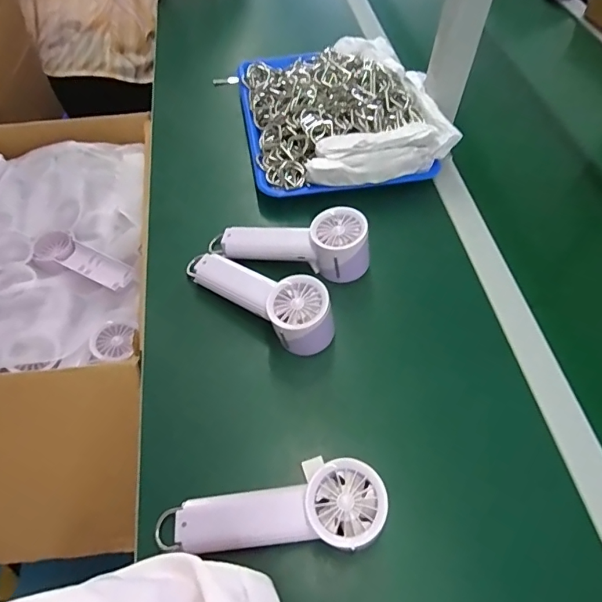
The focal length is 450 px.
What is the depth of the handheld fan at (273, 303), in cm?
49.7
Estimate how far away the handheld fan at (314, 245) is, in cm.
53.2
